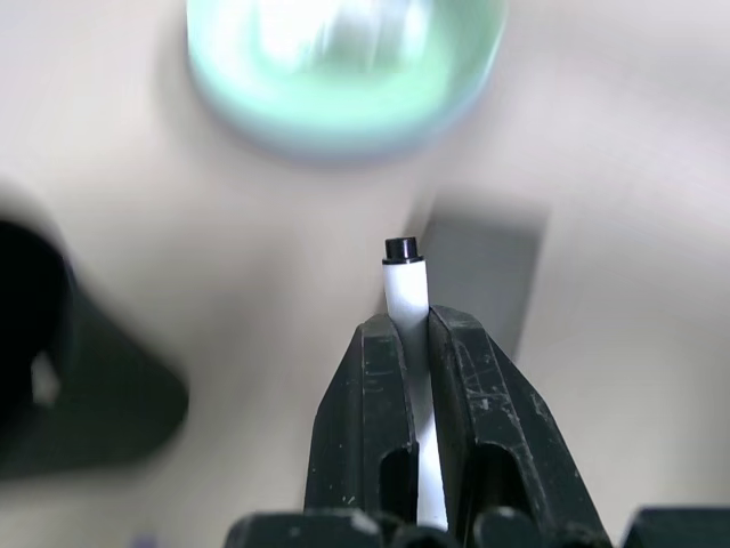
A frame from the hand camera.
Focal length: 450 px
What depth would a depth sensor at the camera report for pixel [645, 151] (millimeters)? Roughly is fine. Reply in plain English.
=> The range from the camera to pixel [645, 151] is 288 mm.
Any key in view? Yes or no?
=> No
